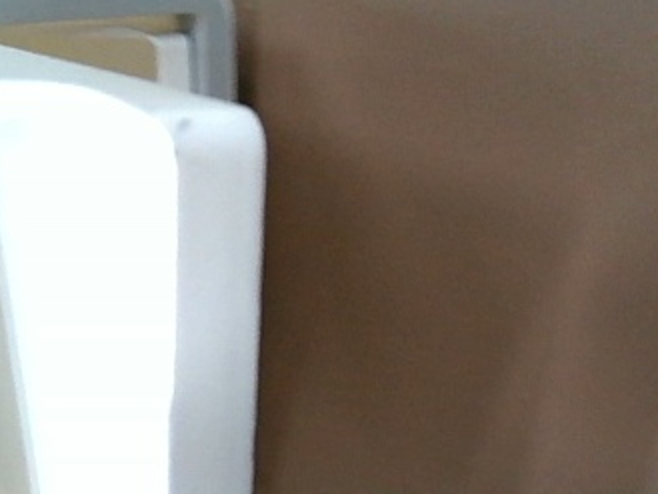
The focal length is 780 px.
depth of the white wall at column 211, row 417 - 103 mm
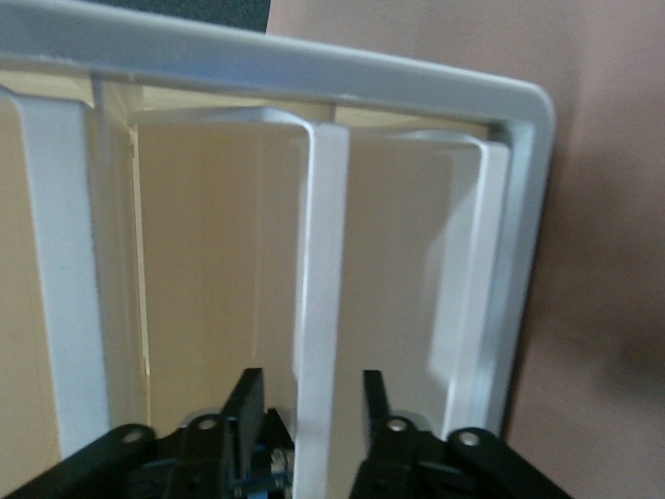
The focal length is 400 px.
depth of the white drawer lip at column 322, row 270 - 123 mm
